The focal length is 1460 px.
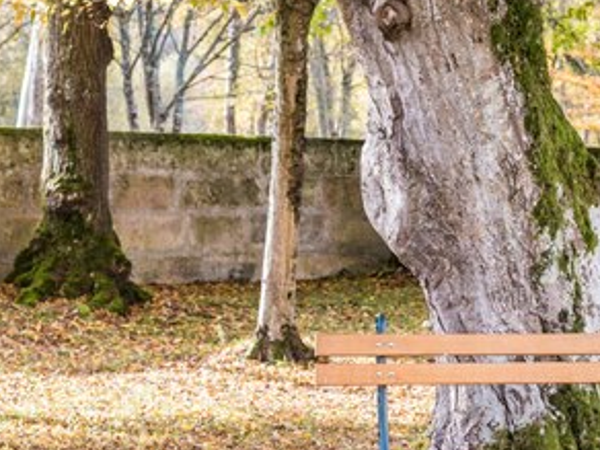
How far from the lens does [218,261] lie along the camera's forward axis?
17.5 meters

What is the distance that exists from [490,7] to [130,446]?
3567 millimetres

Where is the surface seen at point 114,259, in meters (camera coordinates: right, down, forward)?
(-1.90, 0.36, 14.94)

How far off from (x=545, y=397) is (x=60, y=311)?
27.7 feet

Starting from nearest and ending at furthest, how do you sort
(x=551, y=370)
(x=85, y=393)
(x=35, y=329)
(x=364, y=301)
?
(x=551, y=370)
(x=85, y=393)
(x=35, y=329)
(x=364, y=301)

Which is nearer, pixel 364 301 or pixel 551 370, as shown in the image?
pixel 551 370

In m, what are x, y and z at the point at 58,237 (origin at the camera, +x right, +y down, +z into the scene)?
(-2.49, 0.13, 15.11)

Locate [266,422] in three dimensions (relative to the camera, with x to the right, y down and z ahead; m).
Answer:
(-0.22, 1.29, 9.54)

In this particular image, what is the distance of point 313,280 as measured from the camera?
708 inches

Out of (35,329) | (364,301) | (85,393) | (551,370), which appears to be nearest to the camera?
(551,370)

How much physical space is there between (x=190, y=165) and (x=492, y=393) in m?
11.1

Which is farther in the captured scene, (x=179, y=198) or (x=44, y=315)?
(x=179, y=198)

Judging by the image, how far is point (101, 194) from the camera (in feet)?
50.2

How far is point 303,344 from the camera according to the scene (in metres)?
12.3

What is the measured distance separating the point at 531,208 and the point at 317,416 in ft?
11.7

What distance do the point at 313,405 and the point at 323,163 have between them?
8419 millimetres

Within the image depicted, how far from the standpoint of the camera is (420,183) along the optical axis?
6691 millimetres

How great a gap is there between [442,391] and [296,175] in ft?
17.0

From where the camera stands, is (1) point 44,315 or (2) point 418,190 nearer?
(2) point 418,190

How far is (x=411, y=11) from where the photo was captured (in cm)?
653

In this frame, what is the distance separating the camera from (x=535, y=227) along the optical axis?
21.8 feet

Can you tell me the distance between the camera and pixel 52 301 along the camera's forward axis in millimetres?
14656

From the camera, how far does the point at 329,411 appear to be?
394 inches
